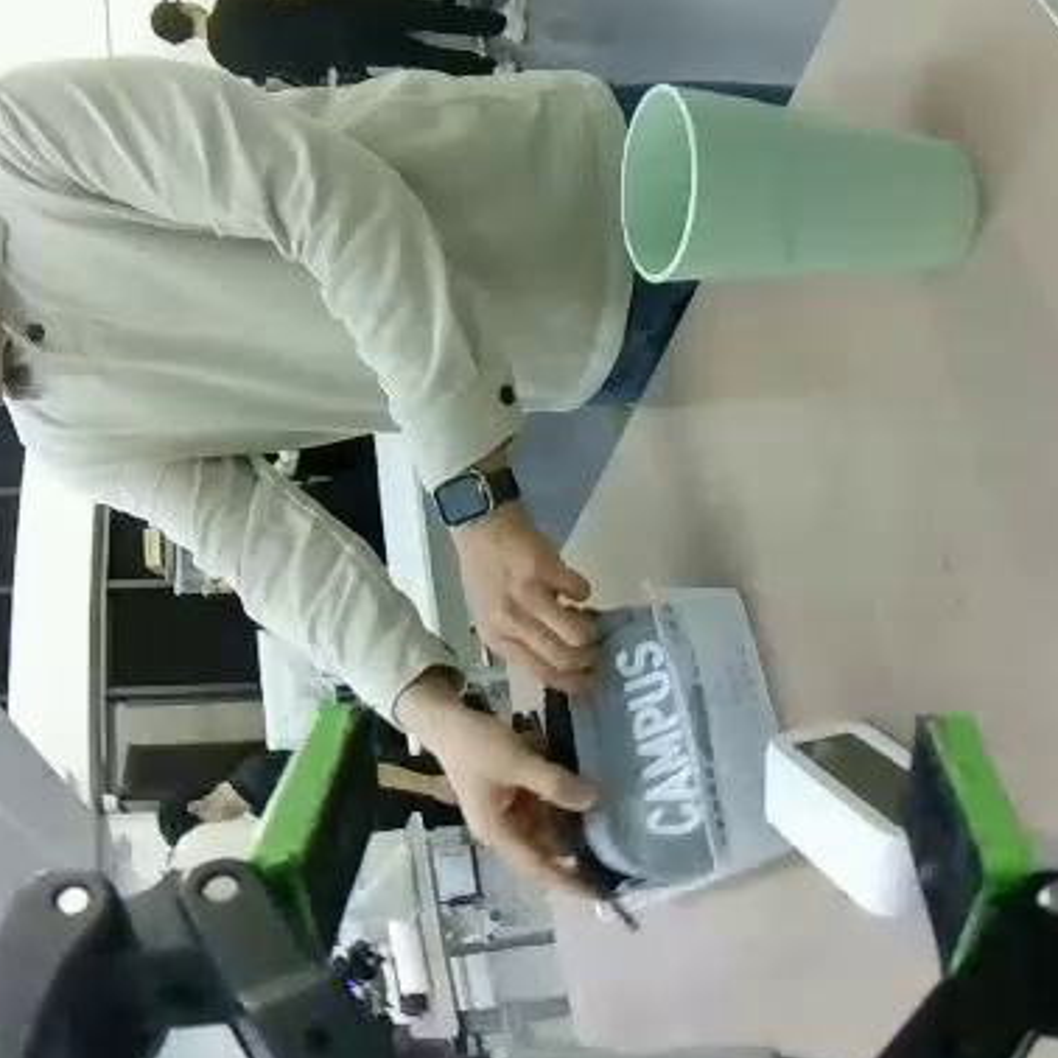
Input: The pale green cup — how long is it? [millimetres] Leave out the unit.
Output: 172
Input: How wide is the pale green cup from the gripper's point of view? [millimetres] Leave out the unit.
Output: 73
